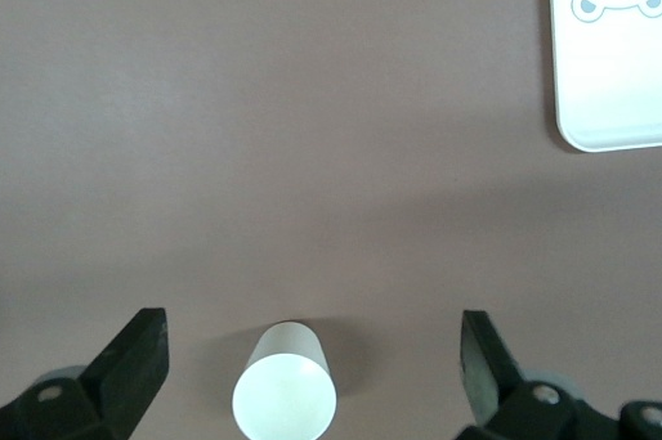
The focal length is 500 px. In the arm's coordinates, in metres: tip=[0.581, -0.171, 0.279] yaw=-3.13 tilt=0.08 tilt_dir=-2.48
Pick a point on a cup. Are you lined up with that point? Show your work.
Cup: at (286, 400)
Where the gripper would land: (315, 205)
Gap right in the picture ~ -0.025 m
Gap up in the picture ~ -0.136 m
Picture right, in the arm's axes = (cos(yaw), sin(yaw)) = (cos(-3.13), sin(-3.13)) = (-1.000, -0.012)
Picture up, in the arm's axes = (-sin(yaw), cos(yaw)) = (0.012, -1.000)
Move = gap right * picture right + gap up * picture up = -0.025 * (-1.000, -0.012) + (-0.136) * (0.012, -1.000) = (0.023, 0.136) m
Goal = tip + move = (0.581, -0.171) + (0.023, 0.136) = (0.604, -0.035) m
Length of the move = sqrt(0.023**2 + 0.136**2) = 0.138 m
Lined up (within 0.02 m)? 0.138 >= 0.02, so no
